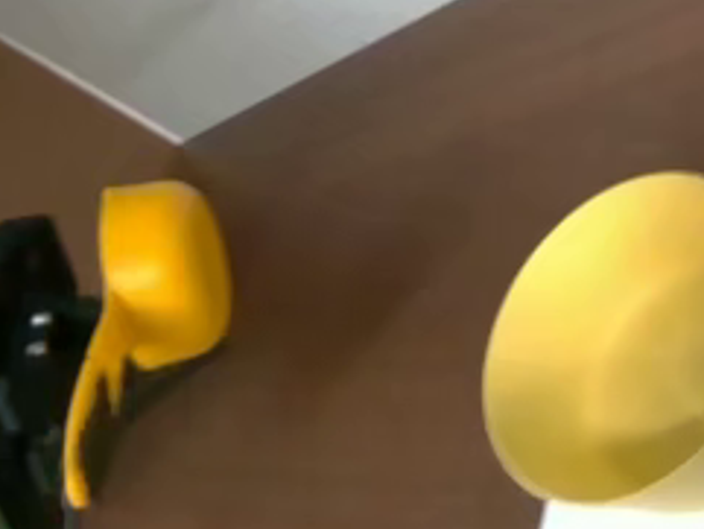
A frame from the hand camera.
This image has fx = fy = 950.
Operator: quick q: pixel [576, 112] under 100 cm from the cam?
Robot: Yes.
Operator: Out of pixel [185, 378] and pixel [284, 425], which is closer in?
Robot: pixel [284, 425]
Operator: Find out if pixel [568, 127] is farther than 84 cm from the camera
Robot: No.
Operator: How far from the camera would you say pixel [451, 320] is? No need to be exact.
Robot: Around 54 cm.
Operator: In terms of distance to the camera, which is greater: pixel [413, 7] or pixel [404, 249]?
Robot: It would be pixel [413, 7].
